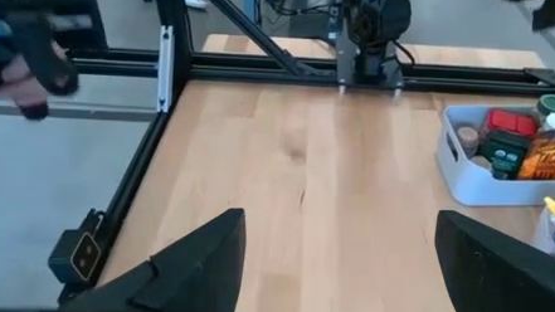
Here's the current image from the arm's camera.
Which one's further back, the spot at x=29, y=193 or the spot at x=136, y=120? spot at x=136, y=120
How far from the camera would you say the spot at x=549, y=169 is, in mm? 537
Tell me if the spot at x=230, y=302 is nearer to the camera than 67 millimeters. no
I want to know how far the spot at x=470, y=162 is from the camera. [mm] 535
Need depth of the spot at x=214, y=279 from the camera. [mm] 81
the depth at the spot at x=134, y=189, in mm? 599
